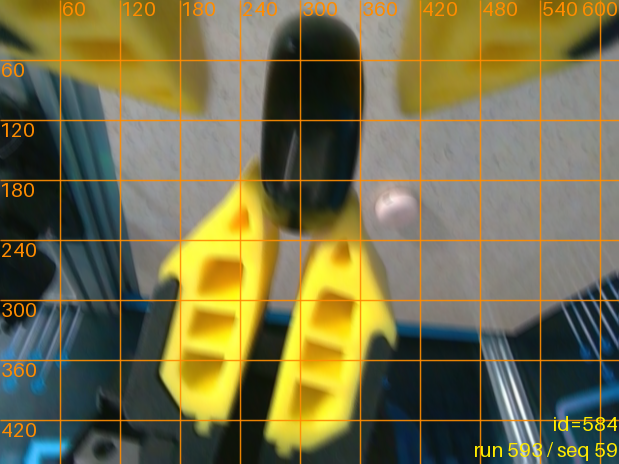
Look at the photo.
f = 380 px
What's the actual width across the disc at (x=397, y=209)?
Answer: 0.046 m
